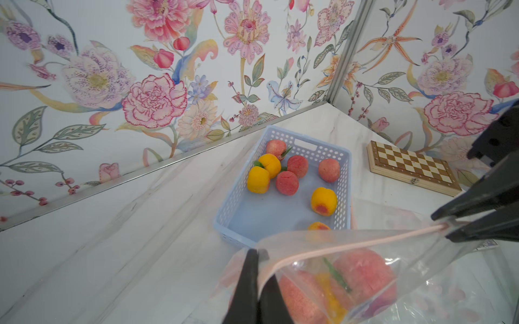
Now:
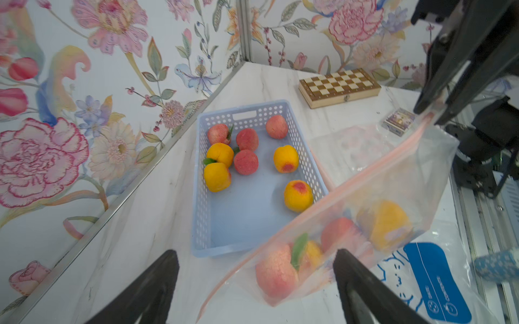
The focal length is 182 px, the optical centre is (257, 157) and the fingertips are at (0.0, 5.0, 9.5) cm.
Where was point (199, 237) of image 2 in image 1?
[222, 215]
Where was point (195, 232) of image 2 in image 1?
[222, 210]
